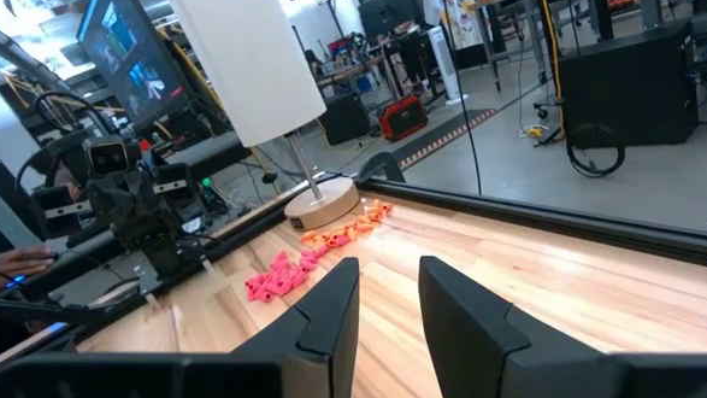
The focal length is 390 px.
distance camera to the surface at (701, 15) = 1.930 m.
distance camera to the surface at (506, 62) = 4.899 m.
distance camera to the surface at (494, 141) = 3.028 m.
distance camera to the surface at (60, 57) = 4.037 m.
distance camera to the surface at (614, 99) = 2.030 m.
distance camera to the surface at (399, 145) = 3.968 m.
